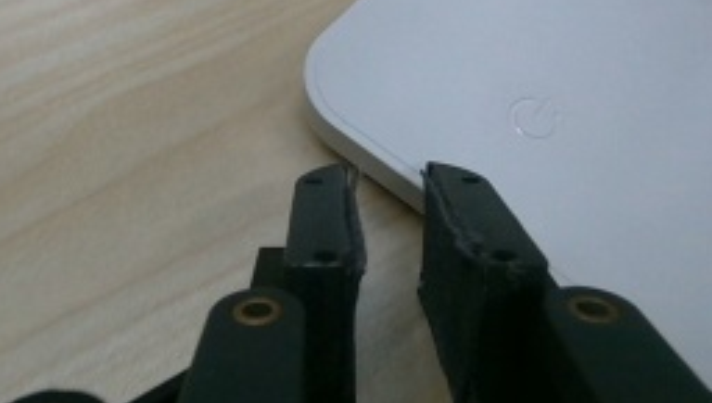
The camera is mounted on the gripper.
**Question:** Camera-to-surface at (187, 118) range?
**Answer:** Roughly 124 mm from the viewpoint.

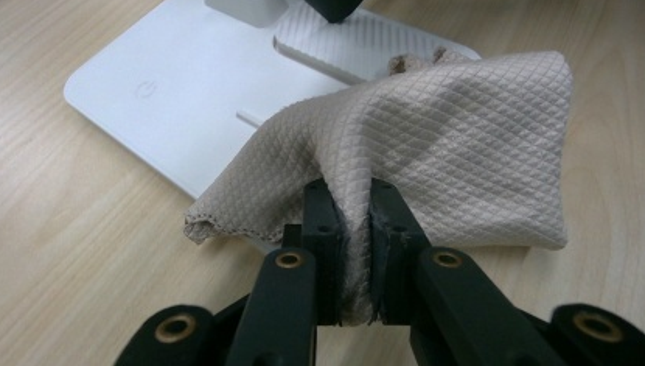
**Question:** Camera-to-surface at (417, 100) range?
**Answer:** Roughly 83 mm from the viewpoint.

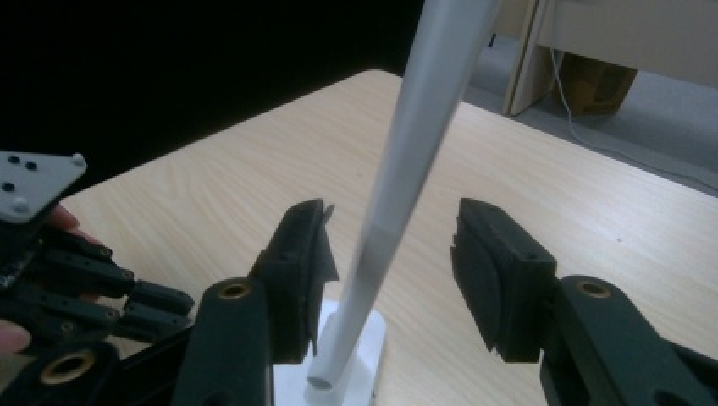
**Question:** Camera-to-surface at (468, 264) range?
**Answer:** Roughly 89 mm from the viewpoint.

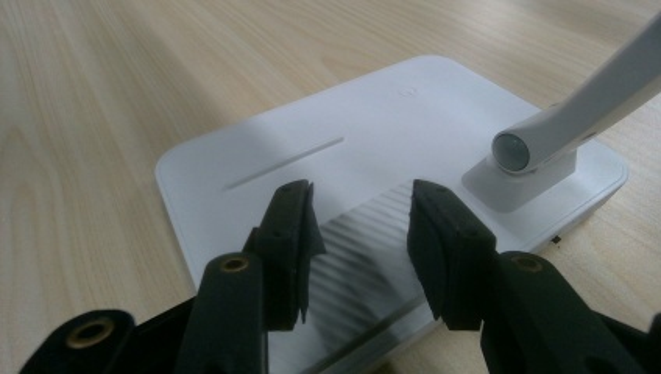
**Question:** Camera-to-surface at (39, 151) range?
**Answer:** Roughly 172 mm from the viewpoint.

